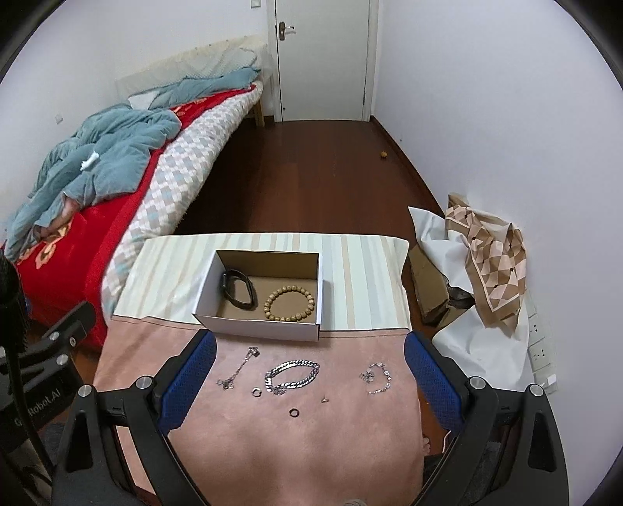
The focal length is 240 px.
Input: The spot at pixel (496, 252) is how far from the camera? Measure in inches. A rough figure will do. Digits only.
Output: 23
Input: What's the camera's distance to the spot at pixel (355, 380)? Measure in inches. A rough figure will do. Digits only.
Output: 12
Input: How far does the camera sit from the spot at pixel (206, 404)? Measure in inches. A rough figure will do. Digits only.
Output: 11
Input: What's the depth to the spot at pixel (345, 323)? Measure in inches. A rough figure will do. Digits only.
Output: 14
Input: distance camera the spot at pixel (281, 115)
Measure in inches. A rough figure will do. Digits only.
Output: 77
